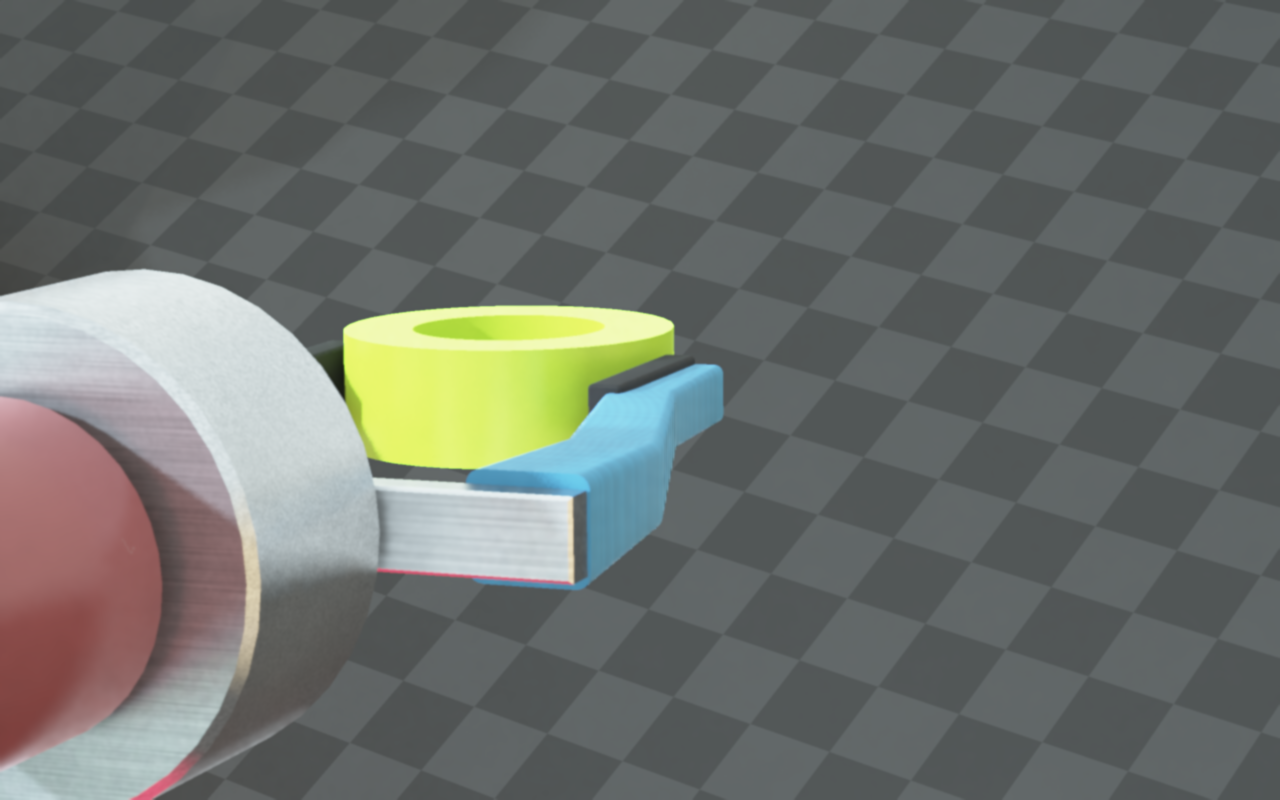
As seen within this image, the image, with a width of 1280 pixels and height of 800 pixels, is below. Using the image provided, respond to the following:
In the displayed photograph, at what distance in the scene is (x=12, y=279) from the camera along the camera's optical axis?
2.360 meters

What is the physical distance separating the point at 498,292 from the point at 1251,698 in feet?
1.988

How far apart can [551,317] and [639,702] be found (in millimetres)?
1361

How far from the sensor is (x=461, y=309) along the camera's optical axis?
2.000 ft

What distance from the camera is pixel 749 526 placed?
6.676 feet

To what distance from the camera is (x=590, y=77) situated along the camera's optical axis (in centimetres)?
239.3

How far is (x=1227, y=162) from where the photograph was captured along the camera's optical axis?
218.7 centimetres

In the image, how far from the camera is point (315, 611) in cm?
44.6

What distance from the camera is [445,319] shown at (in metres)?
0.597

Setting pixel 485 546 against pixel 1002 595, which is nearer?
pixel 485 546

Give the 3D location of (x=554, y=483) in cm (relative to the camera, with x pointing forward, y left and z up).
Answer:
(45.9, 1.1, -1.1)

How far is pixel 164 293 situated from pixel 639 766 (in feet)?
4.844

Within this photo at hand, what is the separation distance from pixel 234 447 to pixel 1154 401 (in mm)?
1648

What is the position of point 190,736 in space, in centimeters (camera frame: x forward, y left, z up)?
(43.4, 5.5, -4.1)

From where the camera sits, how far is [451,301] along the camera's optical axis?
88.40 inches

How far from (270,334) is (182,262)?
1.897 metres

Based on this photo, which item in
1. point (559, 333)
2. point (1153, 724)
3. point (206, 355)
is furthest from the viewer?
point (1153, 724)

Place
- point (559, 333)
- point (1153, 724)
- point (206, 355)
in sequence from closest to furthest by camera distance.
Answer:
1. point (206, 355)
2. point (559, 333)
3. point (1153, 724)

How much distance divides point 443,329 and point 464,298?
64.97 inches

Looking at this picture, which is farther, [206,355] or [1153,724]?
[1153,724]

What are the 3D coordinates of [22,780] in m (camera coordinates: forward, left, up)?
(0.444, 0.078, -0.048)

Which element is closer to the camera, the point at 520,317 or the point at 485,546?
the point at 485,546

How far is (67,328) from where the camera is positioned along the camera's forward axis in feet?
1.417
